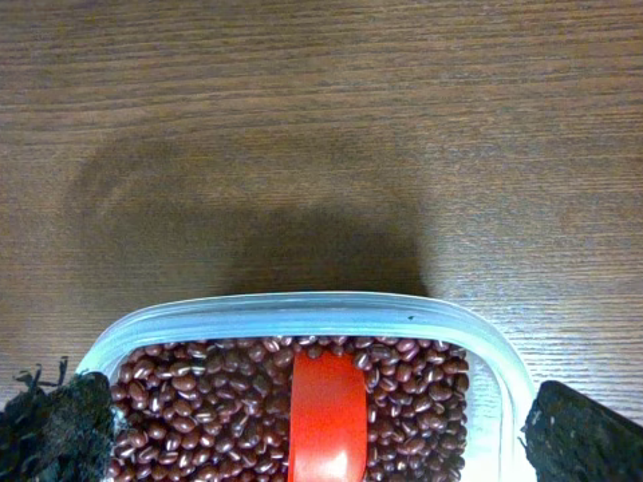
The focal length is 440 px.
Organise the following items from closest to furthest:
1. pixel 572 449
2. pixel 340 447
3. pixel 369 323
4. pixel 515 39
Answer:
pixel 572 449 → pixel 369 323 → pixel 340 447 → pixel 515 39

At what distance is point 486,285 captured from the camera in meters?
0.207

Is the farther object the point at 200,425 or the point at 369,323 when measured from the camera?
the point at 200,425

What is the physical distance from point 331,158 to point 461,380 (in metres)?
0.112

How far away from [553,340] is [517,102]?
11.5 centimetres

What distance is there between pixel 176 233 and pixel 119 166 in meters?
0.041

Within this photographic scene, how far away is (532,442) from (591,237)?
0.456 feet

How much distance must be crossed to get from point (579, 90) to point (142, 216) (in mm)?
209

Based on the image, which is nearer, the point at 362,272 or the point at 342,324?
the point at 342,324

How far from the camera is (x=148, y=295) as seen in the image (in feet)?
0.722

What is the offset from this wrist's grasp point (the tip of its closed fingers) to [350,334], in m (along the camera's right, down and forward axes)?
(0.008, -0.005, 0.044)

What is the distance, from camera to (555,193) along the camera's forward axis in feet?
0.646

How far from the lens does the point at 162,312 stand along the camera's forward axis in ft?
0.481

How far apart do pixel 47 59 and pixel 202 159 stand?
0.280ft

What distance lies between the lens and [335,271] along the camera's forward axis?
0.692ft

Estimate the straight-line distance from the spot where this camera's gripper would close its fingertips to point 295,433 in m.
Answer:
0.069

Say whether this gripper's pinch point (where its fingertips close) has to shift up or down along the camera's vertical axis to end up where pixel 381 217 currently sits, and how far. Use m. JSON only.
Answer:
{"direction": "up", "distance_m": 0.046}

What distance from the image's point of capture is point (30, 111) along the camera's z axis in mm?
207

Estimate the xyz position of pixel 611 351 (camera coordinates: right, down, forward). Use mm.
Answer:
(142, 54, 209)

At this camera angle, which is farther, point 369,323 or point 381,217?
point 381,217

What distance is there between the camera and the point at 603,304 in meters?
0.205

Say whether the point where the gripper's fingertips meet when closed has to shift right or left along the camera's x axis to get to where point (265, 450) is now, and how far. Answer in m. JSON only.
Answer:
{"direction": "left", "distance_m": 0.023}

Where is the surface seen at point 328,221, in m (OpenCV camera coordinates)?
(0.003, -0.009, 0.207)

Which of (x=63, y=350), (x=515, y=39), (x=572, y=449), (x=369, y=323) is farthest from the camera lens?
(x=63, y=350)

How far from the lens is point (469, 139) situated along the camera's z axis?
195 mm

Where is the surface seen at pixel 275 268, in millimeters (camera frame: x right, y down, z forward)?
(-23, 13, 213)

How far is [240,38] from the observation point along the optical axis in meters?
0.193
